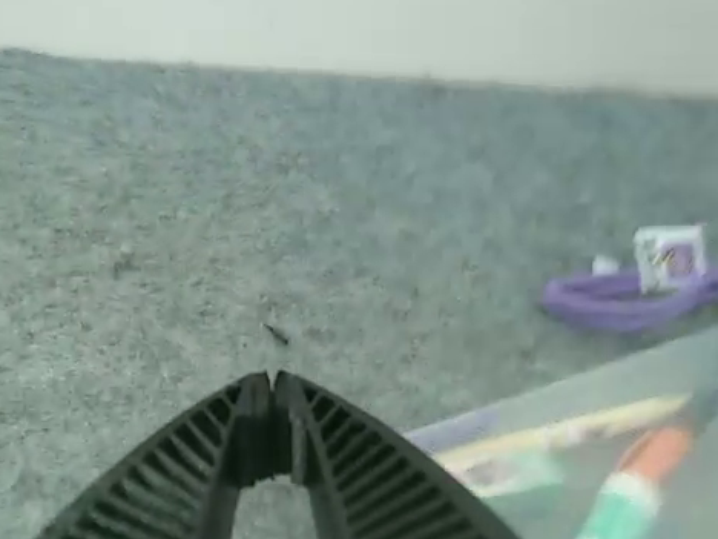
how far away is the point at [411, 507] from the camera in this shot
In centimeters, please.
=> I'd say 9.4 centimetres.
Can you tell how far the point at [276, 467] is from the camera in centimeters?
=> 12.4 centimetres from the camera.
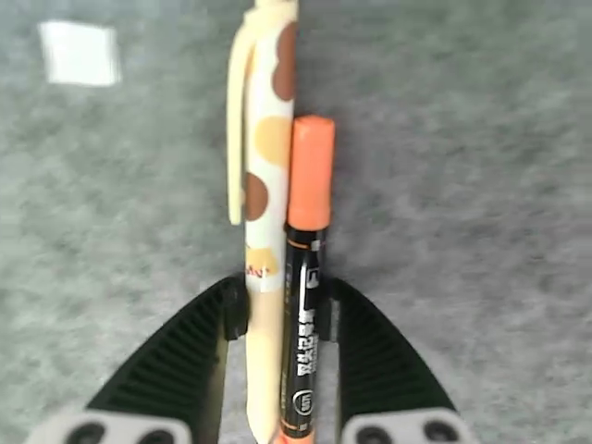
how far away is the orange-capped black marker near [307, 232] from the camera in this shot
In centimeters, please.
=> I'd say 11.9 centimetres.
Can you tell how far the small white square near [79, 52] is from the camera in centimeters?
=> 12.7 centimetres from the camera.
